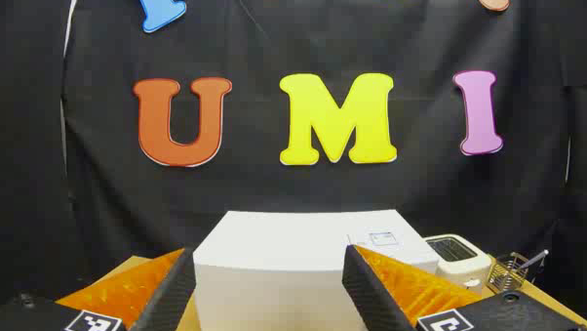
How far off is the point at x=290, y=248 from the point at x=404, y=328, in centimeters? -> About 44.7cm.
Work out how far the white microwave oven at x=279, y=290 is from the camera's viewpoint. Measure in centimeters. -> About 44.0cm.
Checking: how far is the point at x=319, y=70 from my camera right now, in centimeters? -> About 85.0cm.
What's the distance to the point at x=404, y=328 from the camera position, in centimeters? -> About 8.1cm.
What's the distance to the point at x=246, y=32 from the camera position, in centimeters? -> About 83.3cm.
